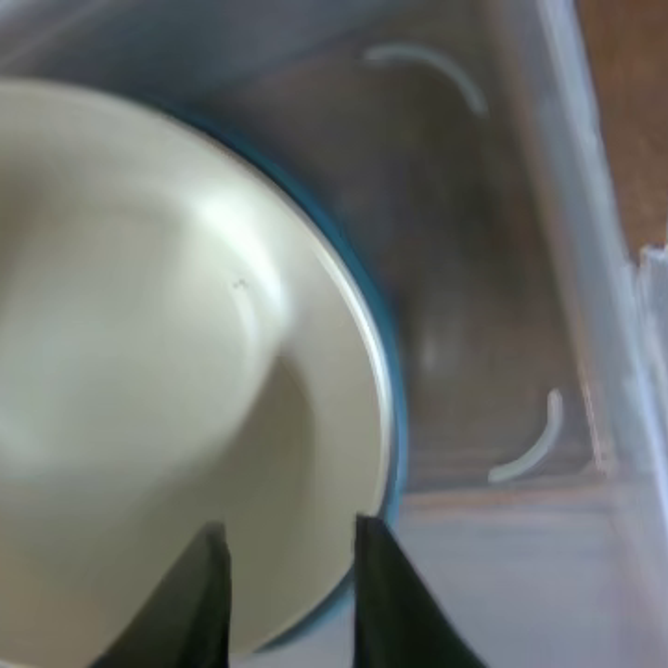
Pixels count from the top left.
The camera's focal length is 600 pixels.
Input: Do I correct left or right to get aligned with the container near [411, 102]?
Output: right
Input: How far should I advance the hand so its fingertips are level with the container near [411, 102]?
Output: about 12.7 centimeters
